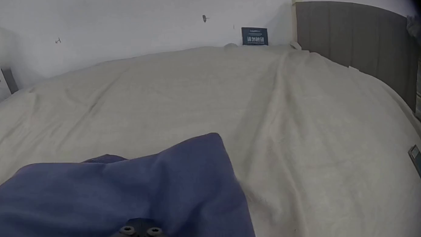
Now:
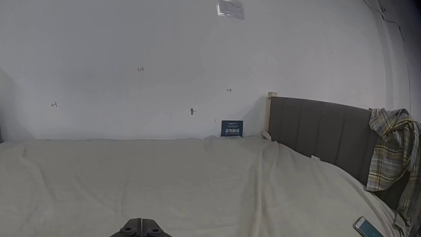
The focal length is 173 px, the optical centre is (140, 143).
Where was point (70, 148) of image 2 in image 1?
[73, 73]
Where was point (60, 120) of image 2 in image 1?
[66, 53]
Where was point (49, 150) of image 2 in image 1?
[53, 81]
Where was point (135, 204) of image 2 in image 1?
[112, 97]
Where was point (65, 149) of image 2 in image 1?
[69, 75]
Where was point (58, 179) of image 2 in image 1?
[49, 96]
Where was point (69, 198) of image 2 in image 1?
[50, 107]
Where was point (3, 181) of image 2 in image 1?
[4, 115]
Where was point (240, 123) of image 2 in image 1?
[264, 31]
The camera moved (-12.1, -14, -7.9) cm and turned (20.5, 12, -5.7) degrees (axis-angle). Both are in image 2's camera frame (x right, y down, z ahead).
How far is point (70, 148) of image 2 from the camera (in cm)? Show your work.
Match in image 1: (73, 73)
Lens distortion: too large to triangulate
Estimated depth ≈ 91.6 cm
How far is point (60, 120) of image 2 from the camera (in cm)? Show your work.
Match in image 1: (66, 53)
Lens distortion: too large to triangulate
Estimated depth ≈ 119.3 cm
